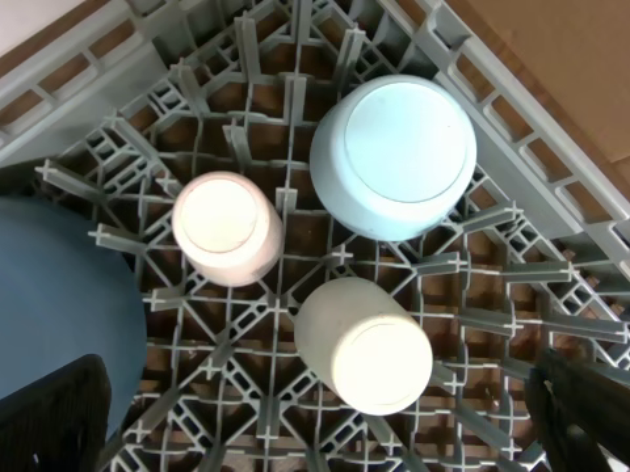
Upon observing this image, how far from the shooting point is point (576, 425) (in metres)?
0.080

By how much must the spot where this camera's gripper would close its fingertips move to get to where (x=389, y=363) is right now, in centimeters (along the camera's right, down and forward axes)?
(4.1, 3.4, 13.3)

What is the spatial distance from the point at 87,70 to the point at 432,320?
0.323 m

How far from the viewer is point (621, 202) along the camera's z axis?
279 mm

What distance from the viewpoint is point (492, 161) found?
343 millimetres

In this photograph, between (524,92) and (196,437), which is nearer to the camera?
(524,92)

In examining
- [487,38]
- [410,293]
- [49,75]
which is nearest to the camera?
[49,75]

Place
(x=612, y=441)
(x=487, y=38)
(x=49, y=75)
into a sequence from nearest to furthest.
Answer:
1. (x=612, y=441)
2. (x=49, y=75)
3. (x=487, y=38)

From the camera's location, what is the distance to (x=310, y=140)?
35.6 cm

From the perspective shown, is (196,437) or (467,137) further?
(196,437)

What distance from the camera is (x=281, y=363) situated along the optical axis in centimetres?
33.5

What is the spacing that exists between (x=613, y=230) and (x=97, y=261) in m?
0.349

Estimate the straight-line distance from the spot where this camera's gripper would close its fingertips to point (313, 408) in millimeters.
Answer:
254

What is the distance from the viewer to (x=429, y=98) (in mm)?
278

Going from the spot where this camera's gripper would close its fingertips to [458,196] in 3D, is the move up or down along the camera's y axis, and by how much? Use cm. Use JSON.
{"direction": "up", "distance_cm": 6.1}

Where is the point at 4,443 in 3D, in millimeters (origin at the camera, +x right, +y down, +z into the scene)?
(-47, 32, 64)

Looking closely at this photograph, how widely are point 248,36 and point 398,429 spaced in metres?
0.321

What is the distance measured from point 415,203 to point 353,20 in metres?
0.197

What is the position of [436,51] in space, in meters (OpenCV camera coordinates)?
(0.089, -0.136, 0.313)

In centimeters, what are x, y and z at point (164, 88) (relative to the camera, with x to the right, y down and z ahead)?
(-12.5, -12.3, 35.0)

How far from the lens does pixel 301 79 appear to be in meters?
0.279

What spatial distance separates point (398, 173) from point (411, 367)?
0.390ft

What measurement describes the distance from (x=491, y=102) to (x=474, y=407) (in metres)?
0.240

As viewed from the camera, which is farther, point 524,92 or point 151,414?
point 151,414

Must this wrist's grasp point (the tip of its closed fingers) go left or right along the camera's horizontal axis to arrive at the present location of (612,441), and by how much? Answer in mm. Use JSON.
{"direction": "right", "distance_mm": 50}

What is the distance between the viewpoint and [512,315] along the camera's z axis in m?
0.312

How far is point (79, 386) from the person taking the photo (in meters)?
0.084
